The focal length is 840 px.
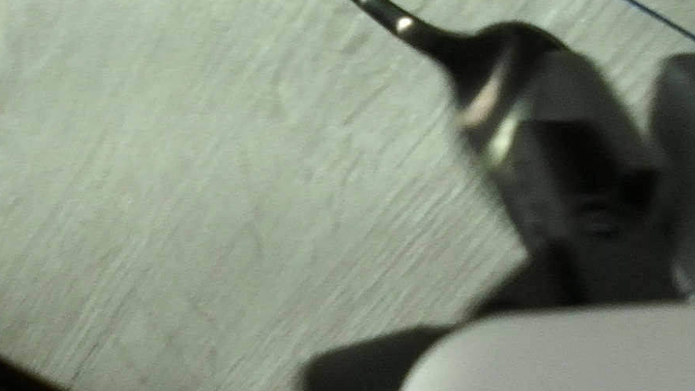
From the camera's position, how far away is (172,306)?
37.4 centimetres

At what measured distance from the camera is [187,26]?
0.954ft

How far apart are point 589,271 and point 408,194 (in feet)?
0.67

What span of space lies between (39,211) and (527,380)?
1.020 feet

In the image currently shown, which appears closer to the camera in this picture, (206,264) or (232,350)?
(206,264)

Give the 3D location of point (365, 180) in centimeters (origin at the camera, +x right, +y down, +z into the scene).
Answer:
(0.6, -0.6, 31.7)

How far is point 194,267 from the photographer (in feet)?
1.18

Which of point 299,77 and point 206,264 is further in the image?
point 206,264

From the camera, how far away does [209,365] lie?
15.44 inches

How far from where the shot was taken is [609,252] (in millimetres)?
117

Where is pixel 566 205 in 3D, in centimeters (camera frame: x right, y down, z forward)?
(3.2, 0.1, 12.8)

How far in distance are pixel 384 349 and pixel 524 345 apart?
3.1 cm

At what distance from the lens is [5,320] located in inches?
15.72

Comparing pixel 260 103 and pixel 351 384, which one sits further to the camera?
pixel 260 103

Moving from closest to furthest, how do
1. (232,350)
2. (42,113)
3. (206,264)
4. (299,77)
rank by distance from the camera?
1. (299,77)
2. (42,113)
3. (206,264)
4. (232,350)

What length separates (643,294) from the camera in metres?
0.11

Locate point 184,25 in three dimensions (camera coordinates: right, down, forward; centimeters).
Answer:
(-5.7, -5.9, 29.0)

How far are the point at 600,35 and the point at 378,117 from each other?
78 millimetres

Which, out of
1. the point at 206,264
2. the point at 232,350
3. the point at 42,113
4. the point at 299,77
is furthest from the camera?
the point at 232,350

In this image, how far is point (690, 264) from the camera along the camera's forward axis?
147 mm

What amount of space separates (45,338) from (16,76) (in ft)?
0.47

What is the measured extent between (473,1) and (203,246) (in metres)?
0.15

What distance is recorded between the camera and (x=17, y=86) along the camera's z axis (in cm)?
31.9
